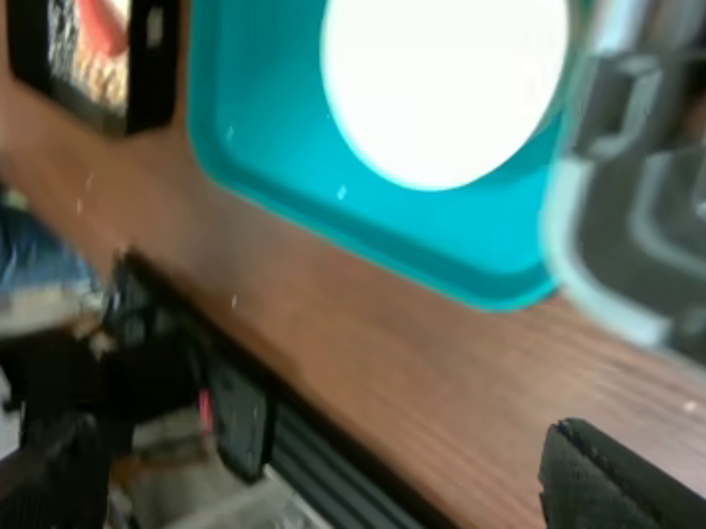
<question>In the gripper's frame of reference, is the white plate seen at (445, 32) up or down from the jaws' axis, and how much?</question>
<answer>You'd move 3.1 centimeters up.</answer>
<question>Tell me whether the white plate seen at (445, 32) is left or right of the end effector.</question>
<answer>Easy: right.</answer>
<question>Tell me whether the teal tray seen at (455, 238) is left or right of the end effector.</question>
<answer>Easy: right.</answer>
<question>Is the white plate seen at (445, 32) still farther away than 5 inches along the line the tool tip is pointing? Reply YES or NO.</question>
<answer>YES</answer>
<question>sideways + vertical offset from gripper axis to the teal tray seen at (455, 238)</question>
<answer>You'd move 6.6 centimeters right and 7.6 centimeters down.</answer>
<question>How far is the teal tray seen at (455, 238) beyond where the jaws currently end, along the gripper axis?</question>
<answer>Approximately 22.3 centimeters.</answer>
